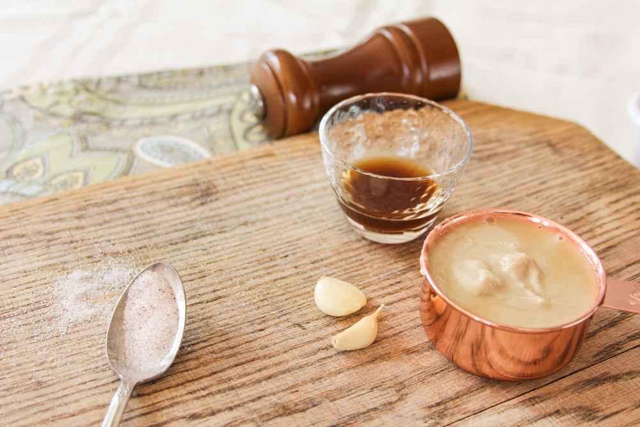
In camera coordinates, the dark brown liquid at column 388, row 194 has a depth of 0.40 meters.
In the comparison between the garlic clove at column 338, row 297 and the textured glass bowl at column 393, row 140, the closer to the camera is the garlic clove.
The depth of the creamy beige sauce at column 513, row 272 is 0.35 meters.
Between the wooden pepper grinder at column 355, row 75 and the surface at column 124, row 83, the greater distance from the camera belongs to the surface at column 124, row 83.
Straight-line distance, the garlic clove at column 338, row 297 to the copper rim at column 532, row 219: 0.10 meters.
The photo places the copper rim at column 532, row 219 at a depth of 0.38 meters.
